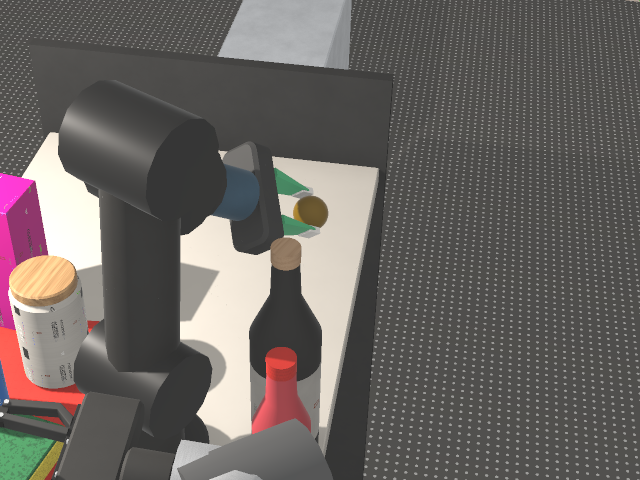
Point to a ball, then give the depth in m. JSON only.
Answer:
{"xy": [311, 211], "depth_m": 1.290}

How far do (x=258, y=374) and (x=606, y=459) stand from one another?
1364 mm

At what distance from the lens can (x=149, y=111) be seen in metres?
0.946

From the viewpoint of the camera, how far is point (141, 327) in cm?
105.6

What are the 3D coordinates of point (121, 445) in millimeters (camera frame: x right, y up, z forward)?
(-173, -180, 950)

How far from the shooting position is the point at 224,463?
0.912m

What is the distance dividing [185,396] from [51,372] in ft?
0.790

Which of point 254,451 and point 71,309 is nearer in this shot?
point 254,451

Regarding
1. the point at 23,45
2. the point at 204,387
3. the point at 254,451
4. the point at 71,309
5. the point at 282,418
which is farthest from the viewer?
the point at 23,45

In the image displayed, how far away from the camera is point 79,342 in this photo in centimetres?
128.1

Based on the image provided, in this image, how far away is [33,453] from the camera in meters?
1.189

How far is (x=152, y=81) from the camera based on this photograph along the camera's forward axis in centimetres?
164.6

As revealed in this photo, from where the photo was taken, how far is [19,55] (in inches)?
138.28

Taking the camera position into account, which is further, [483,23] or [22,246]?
[483,23]

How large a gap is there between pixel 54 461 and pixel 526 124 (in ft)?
7.622

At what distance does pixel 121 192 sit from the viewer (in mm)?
952

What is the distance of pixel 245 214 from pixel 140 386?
9.07 inches

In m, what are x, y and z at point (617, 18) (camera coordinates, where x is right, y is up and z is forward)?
(1.041, 0.775, 3.803)
